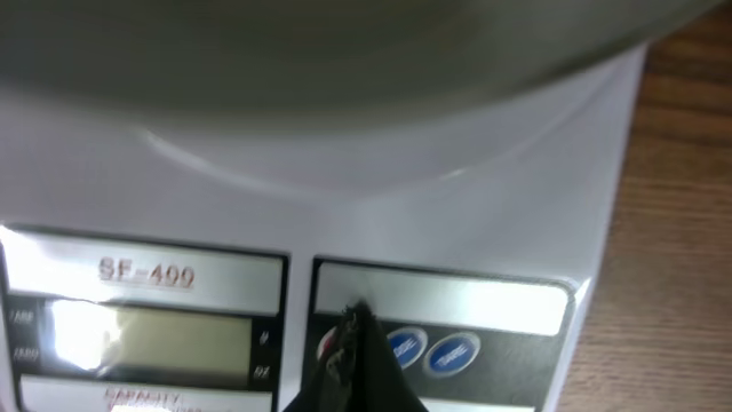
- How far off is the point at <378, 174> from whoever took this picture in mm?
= 93
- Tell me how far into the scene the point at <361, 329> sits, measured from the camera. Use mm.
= 86
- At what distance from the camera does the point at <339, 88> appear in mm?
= 97
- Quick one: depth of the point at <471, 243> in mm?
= 95
